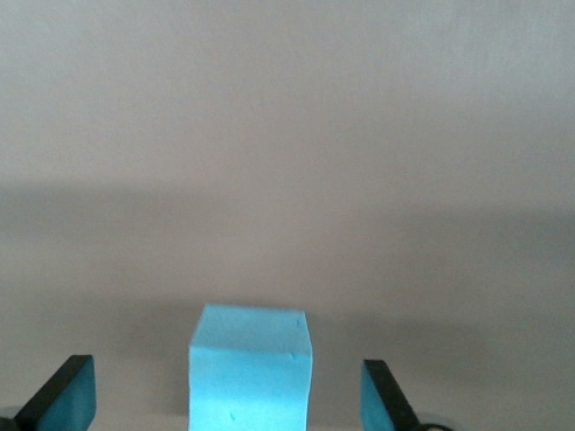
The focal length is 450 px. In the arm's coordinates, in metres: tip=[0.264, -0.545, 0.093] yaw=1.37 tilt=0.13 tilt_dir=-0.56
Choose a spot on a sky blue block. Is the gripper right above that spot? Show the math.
Sky blue block: at (249, 386)
Going straight down, the gripper lands at: (246, 284)
Gap right in the picture ≈ 0.005 m
Gap up in the picture ≈ -0.029 m
Picture right, in the arm's axes = (cos(yaw), sin(yaw)) = (cos(1.37), sin(1.37)) = (0.199, 0.980)
Picture up, in the arm's axes = (-sin(yaw), cos(yaw)) = (-0.980, 0.199)
Move = gap right × picture right + gap up × picture up = 0.005 × (0.199, 0.980) + (-0.029) × (-0.980, 0.199) = (0.029, -0.001) m
Goal = tip + move = (0.264, -0.545) + (0.029, -0.001) = (0.293, -0.546) m
Length of the move = √(0.029² + (-0.001)²) = 0.029 m
Lined up (within 0.02 m)? 0.029 ≥ 0.02, so no
